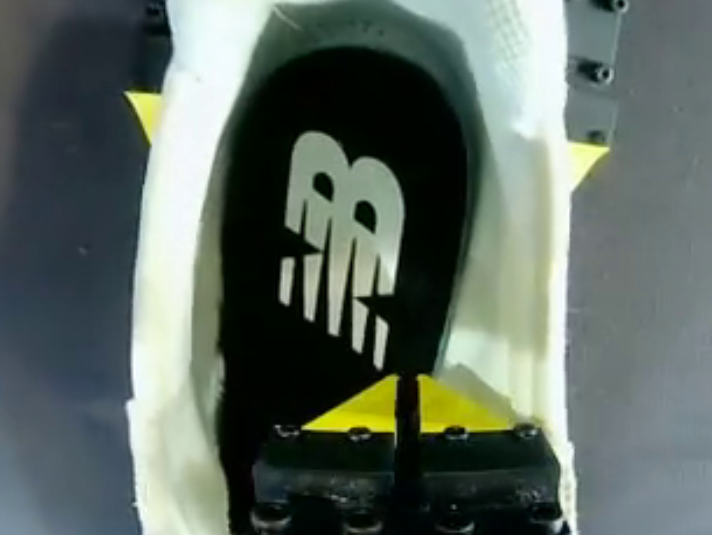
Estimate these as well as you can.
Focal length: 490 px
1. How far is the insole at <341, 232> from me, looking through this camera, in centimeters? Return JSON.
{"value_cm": 11.9}
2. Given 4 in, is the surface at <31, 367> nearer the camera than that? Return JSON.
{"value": false}
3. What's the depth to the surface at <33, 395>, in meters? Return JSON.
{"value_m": 0.182}
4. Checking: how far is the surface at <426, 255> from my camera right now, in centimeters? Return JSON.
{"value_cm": 12.0}
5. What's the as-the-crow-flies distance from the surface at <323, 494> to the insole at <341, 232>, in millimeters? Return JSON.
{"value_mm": 62}
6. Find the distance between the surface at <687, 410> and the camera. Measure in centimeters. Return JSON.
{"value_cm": 17.4}
